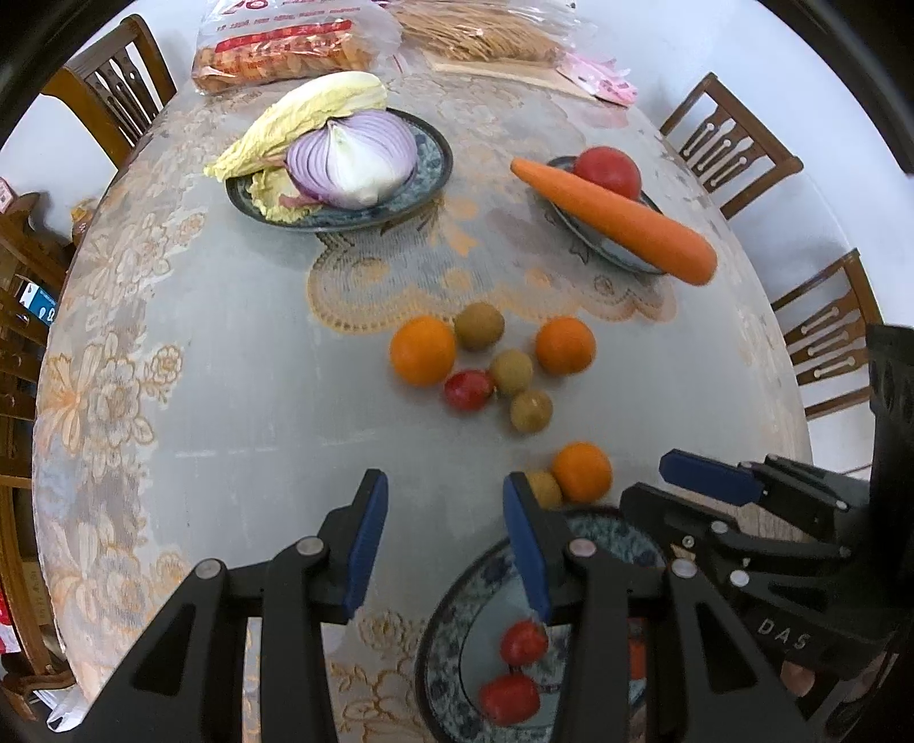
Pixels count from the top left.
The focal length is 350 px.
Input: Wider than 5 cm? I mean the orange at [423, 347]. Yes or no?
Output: no
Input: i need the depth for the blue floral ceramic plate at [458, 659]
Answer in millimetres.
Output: 143 mm
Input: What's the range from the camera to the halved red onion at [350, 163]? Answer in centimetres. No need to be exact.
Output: 18 cm
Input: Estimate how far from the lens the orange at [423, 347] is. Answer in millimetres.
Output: 169 mm
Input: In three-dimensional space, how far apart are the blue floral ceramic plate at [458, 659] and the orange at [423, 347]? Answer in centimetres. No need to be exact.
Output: 16 cm
